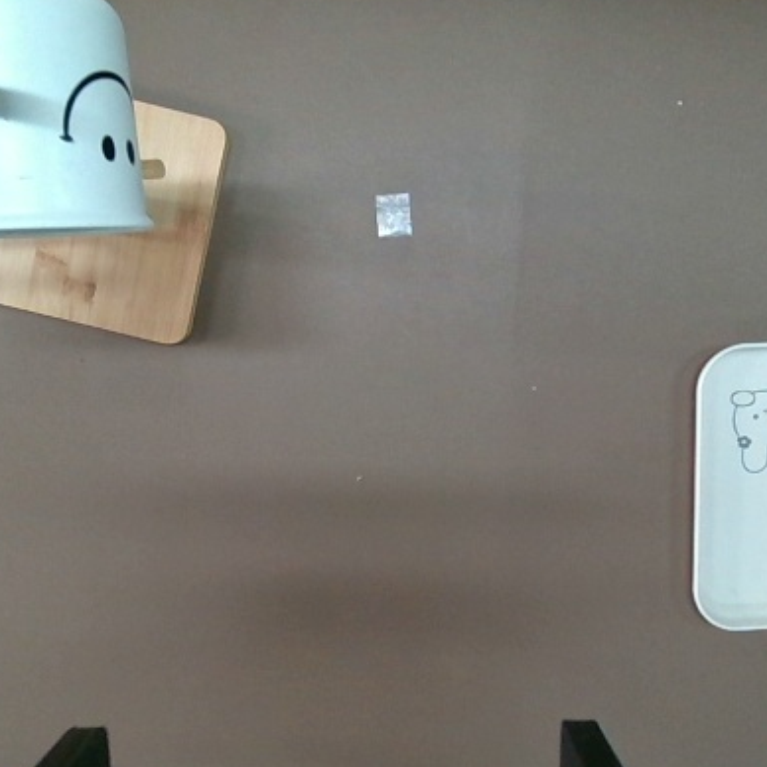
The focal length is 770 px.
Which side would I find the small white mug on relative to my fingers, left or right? left
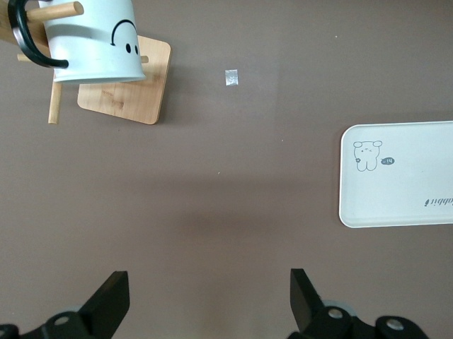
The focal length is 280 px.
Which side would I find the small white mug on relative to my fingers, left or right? left
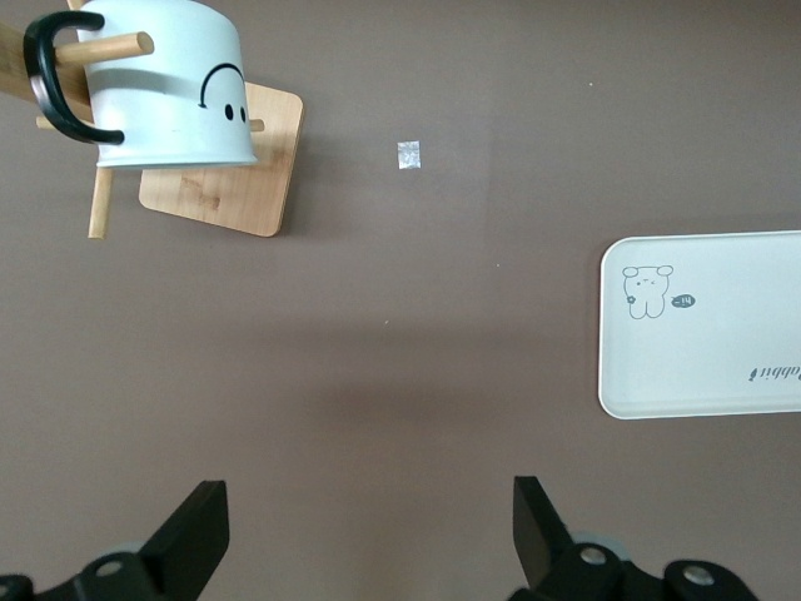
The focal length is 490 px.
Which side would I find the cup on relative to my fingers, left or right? left
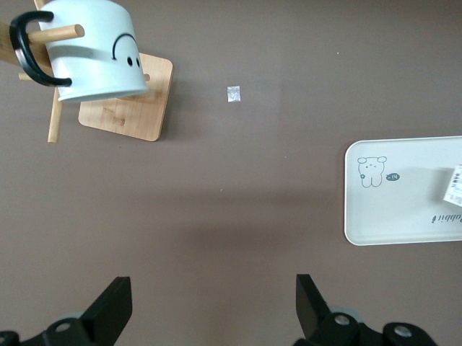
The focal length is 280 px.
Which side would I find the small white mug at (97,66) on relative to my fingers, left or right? left
